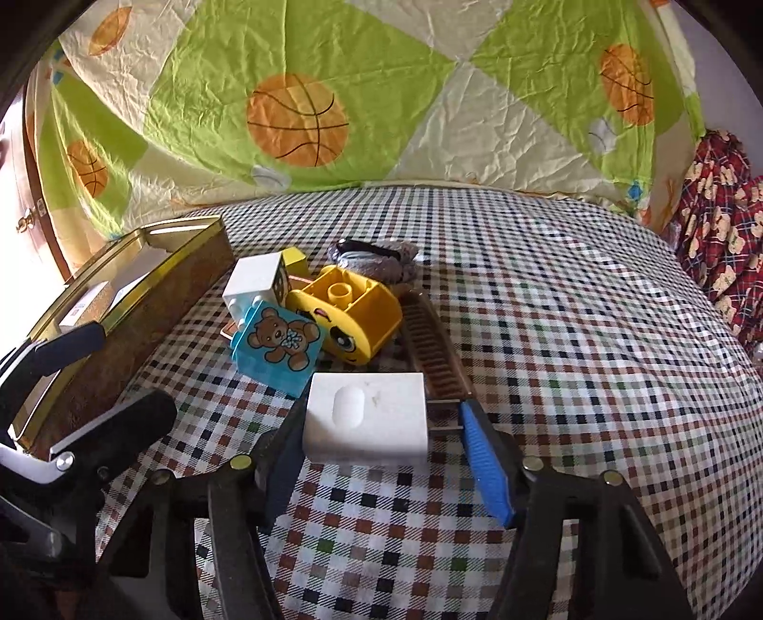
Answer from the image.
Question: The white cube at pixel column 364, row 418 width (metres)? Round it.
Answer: Approx. 0.05 metres

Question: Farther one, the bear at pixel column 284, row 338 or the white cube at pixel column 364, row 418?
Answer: The bear

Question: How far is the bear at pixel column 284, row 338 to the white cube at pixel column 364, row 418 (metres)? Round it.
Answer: Approx. 0.06 metres

